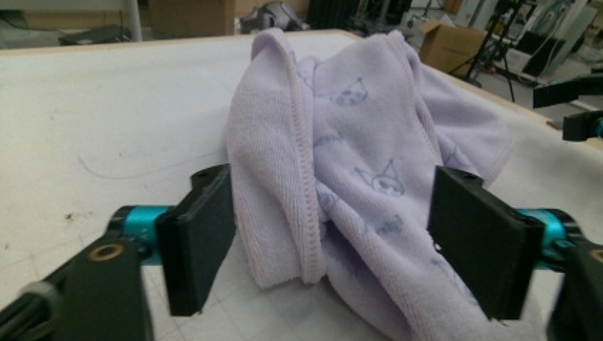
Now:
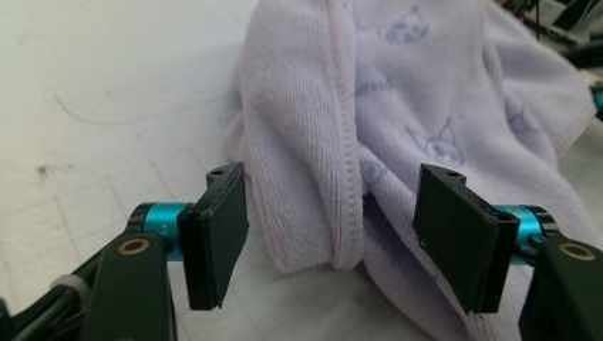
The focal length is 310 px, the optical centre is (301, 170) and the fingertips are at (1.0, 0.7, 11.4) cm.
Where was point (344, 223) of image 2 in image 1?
[305, 241]
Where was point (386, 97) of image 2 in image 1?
[337, 146]
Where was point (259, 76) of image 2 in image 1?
[240, 135]
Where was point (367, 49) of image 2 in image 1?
[322, 111]
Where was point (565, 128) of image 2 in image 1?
[491, 163]
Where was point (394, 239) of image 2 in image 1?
[351, 255]
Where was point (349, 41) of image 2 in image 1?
[306, 107]
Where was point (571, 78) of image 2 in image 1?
[496, 123]
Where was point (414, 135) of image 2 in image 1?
[362, 173]
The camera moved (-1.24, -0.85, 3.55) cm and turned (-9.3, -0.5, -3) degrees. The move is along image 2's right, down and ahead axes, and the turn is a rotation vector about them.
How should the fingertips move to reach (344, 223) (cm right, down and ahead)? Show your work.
In image 1: (305, 241)
Lens distortion: small
Corrected for the turn = (305, 241) rotated by (9.3, 0.5, 3) degrees = (305, 190)
Shift in x = 305 - 344 = -39 px
Pixels from centre = 305 - 301 = 4 px
Depth = (focal length · move right - pixels from centre · move ahead) / shift = (310 · (-1.24) - 4 · 3.55) / (-39) = (-384.4 - 14.2) / (-39) = -398.6 / (-39) = 10.2 cm
Right of the camera = (x - centre x) · depth / focal length = (344 - 301) · 10.2 / 310 = 1.4 cm
Down from the camera = (y - centre y) · depth / focal length = (223 - 170) · 10.2 / 310 = 1.7 cm
From the fingertips = (right, down, depth) - fingertips = (1.4, 1.7, 10.2) - (1.0, 0.7, 11.4) = (0.4, 1.0, -1.2) cm
Is that point where the fingertips would close? yes
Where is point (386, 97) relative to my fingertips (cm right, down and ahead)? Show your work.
In image 1: (337, 146)
Lens distortion: small
Corrected for the turn = (337, 146) rotated by (9.3, 0.5, 3) degrees = (343, 96)
Shift in x = 343 - 386 = -43 px
Pixels from centre = 343 - 301 = 42 px
Depth = (focal length · move right - pixels from centre · move ahead) / shift = (310 · (-1.24) - 42 · 3.55) / (-43) = (-384.4 - 149.1) / (-43) = -533.5 / (-43) = 12.4 cm
Right of the camera = (x - centre x) · depth / focal length = (386 - 301) · 12.4 / 310 = 3.4 cm
Down from the camera = (y - centre y) · depth / focal length = (97 - 170) · 12.4 / 310 = -2.9 cm
From the fingertips = (right, down, depth) - fingertips = (3.4, -2.9, 12.4) - (1.0, 0.7, 11.4) = (2.4, -3.6, 1.0) cm
Is that point where the fingertips would close? no
